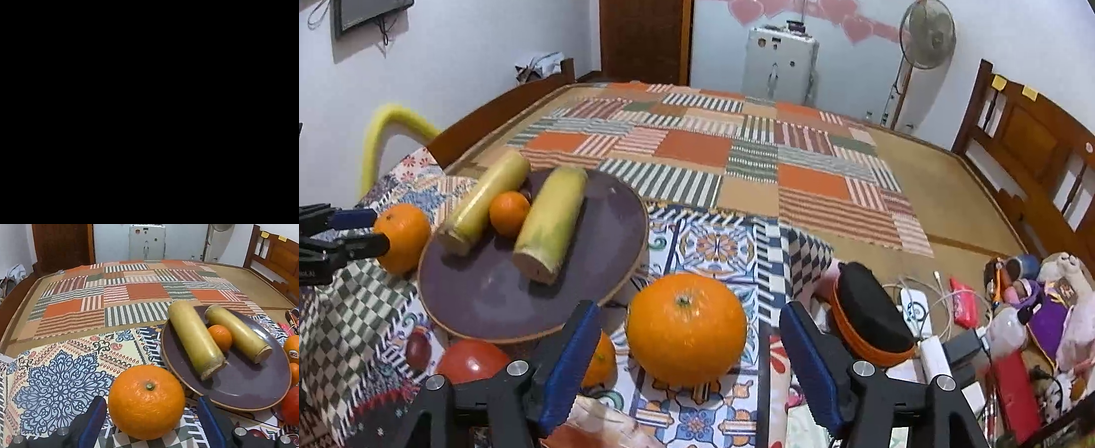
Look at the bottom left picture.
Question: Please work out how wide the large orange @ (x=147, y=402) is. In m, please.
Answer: about 0.062 meters

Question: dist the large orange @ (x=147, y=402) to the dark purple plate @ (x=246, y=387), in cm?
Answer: about 13.1 centimeters

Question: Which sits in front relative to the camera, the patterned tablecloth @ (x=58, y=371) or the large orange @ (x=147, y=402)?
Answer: the large orange

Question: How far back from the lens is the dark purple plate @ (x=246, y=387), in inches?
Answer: about 6.9 inches

